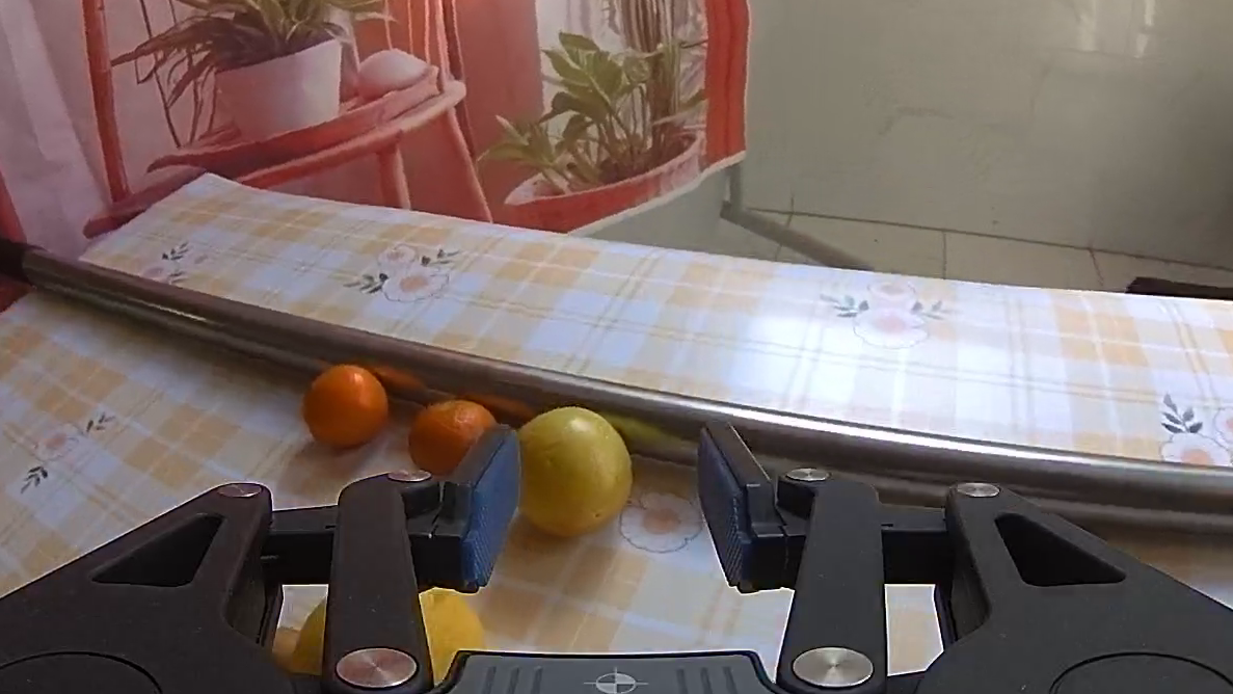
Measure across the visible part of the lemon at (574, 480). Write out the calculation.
Real size ≈ 4.6 cm
Opposite edges: (574, 407), (574, 535)
Size in the image = 535 − 407 = 128 px
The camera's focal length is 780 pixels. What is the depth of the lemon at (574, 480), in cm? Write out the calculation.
Depth = focal length × real size ÷ size in the image = 780 × 4.6 ÷ 128 = 28.0 cm
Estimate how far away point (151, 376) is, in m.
0.38
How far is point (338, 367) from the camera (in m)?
0.33
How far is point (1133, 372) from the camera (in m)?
0.31
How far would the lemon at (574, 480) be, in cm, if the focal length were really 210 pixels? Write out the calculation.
Depth = focal length × real size ÷ size in the image = 210 × 4.6 ÷ 128 = 7.5 cm
